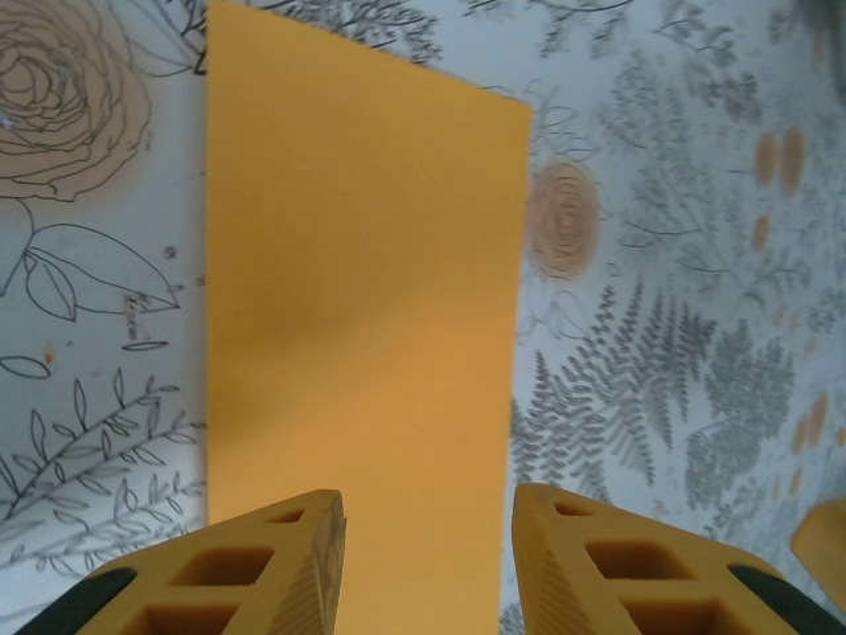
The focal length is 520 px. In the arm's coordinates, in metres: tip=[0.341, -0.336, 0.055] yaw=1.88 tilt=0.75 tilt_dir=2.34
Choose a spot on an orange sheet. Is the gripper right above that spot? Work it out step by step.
Orange sheet: at (368, 172)
Going straight down, the gripper lands at: (314, 445)
Error right in the picture ≈ 0.016 m
Error up in the picture ≈ 0.065 m
Picture right, in the arm's axes = (cos(yaw), sin(yaw)) = (cos(1.88), sin(1.88)) = (-0.304, 0.953)
Picture up, in the arm's axes = (-sin(yaw), cos(yaw)) = (-0.953, -0.304)
Move = error right × picture right + error up × picture up = 0.016 × (-0.304, 0.953) + 0.065 × (-0.953, -0.304) = (-0.067, -0.005) m
New position = tip + move = (0.341, -0.336) + (-0.067, -0.005) = (0.274, -0.341) m
Distance to move = √((-0.067)² + (-0.005)²) = 0.067 m
Lined up (within 0.02 m)? 0.067 ≥ 0.02, so no
